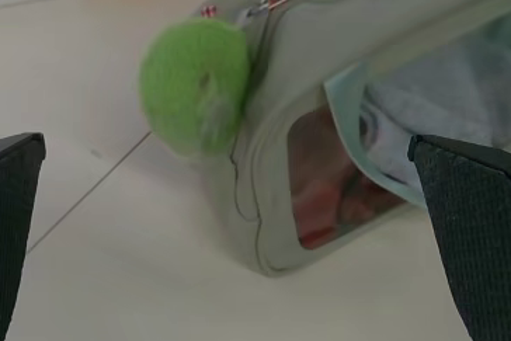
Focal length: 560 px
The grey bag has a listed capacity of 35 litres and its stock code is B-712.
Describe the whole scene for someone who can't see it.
A light grey bag with a see-through panel lies on a pale floor, with a fuzzy green ball beside it. Light bluish cloth and something reddish can be seen at the bag. Two dark gripper fingers reach in from the left and right edges, and the picture is a little blurry.
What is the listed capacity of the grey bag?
35 litres
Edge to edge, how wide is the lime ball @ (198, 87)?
~46 mm
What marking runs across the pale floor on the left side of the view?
A thin dark straight line
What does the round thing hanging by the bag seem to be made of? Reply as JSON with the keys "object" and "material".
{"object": "round hanging ball", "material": "fuzzy fabric or plush"}
